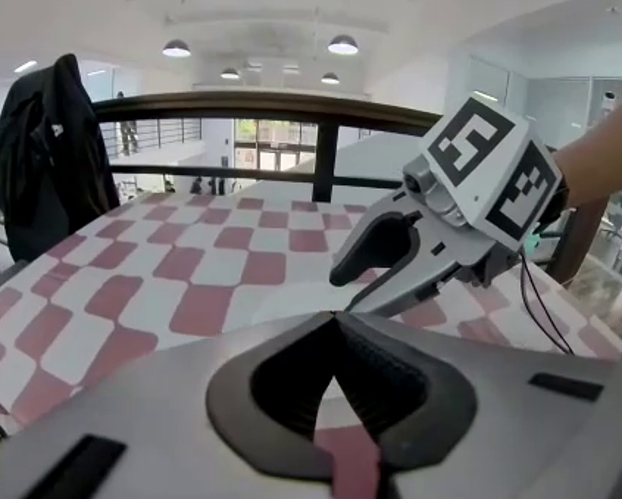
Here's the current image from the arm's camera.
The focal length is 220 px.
Query: Find the distance between the dark railing located at (233, 105) and the camera. Answer in cm. Roughly is fine.
Result: The distance between the lens and the dark railing located at (233, 105) is 50 cm.
